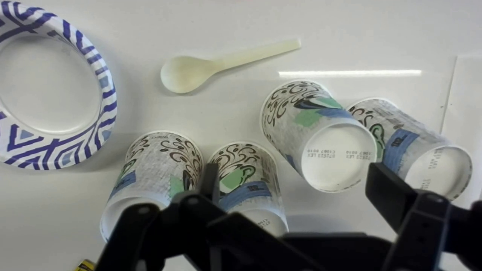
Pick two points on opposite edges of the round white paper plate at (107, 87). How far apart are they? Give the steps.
Real size ~ 14.2 cm
Edge pixels: (58, 16), (58, 169)
Size in the image = 169 - 16 = 153 px
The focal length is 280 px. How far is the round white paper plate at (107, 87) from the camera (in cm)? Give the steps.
Distance = focal length * real size / size in the image = 280 * 14.2 / 153 = 26.0 cm
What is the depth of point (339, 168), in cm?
21.2
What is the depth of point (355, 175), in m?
0.21
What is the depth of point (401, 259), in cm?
7.4
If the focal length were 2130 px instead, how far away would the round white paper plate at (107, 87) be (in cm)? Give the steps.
Distance = focal length * real size / size in the image = 2130 * 14.2 / 153 = 197.7 cm
